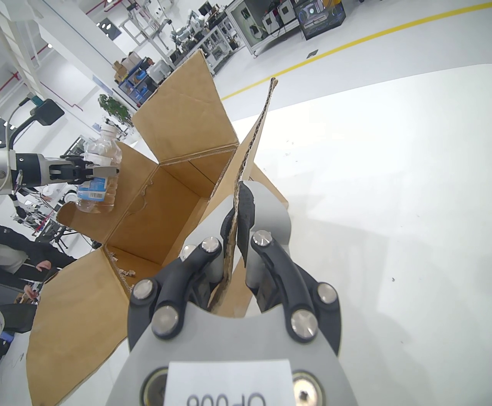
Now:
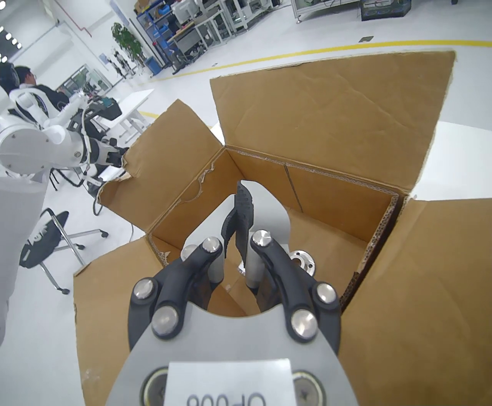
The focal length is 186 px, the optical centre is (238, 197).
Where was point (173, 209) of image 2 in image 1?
[123, 220]
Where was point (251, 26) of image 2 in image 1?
[218, 71]
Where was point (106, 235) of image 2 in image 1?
hidden
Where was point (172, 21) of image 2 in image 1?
[149, 83]
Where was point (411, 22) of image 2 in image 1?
[348, 26]
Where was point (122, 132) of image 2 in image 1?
hidden
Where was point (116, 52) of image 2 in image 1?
[106, 119]
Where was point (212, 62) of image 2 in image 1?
hidden
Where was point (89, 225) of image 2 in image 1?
hidden
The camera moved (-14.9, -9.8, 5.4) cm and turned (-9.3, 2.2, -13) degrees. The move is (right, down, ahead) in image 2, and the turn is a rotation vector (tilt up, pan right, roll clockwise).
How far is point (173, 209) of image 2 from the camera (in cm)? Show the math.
In image 1: (123, 220)
Lens distortion: small
With the camera's turn undone = (123, 220) rotated by (9.3, -2.2, 13) degrees = (114, 162)
Shift in x = 114 - 173 = -59 px
Pixels from centre = 114 - 238 = -124 px
Depth = (focal length * move right - pixels from centre * move ahead) / shift = (186 * (-14.9) - (-124) * 5.4) / (-59) = (-2771.4 - (-669.6)) / (-59) = -2101.8 / (-59) = 35.6 cm
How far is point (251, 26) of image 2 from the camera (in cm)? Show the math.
In image 1: (218, 71)
Lens distortion: too large to triangulate
Depth ≈ 402.6 cm
